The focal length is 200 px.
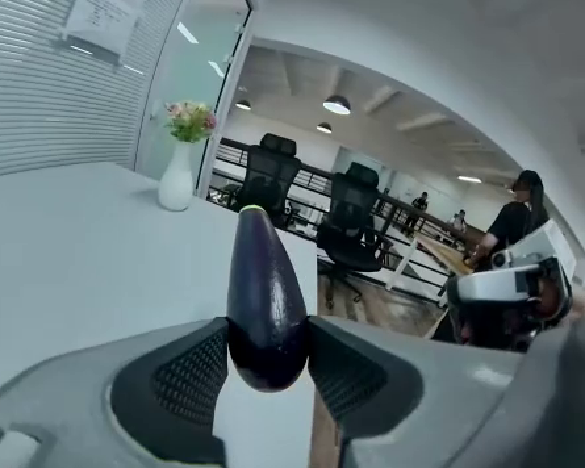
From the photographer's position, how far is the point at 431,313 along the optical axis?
2.04 meters

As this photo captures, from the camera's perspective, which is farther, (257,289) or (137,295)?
(137,295)

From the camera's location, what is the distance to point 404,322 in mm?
1731

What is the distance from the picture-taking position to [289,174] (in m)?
1.90

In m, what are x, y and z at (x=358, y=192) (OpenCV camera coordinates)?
(0.618, -0.381, 1.800)

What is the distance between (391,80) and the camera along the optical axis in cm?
169.1

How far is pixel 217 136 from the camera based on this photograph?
1.89 m

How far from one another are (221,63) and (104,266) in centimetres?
208.7

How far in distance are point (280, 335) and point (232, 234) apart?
1.580 feet

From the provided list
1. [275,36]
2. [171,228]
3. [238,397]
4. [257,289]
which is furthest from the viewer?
[275,36]

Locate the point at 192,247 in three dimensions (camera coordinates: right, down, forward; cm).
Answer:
(-22.8, 3.4, 42.0)

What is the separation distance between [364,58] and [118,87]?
2212mm

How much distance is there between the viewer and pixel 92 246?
27.5cm

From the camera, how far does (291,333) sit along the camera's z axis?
0.10 m

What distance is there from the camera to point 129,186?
558 mm

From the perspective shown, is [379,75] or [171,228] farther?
[379,75]

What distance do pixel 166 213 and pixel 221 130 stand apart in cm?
179.3

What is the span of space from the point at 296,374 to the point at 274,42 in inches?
103.98

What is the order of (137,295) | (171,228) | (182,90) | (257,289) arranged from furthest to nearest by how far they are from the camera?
(182,90) → (171,228) → (137,295) → (257,289)

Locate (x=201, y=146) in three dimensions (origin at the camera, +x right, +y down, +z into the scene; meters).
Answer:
(-0.942, -0.916, 1.825)

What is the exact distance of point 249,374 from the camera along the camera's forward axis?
0.330 ft

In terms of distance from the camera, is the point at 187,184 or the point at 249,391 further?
the point at 187,184

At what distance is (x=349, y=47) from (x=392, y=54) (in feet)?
1.59
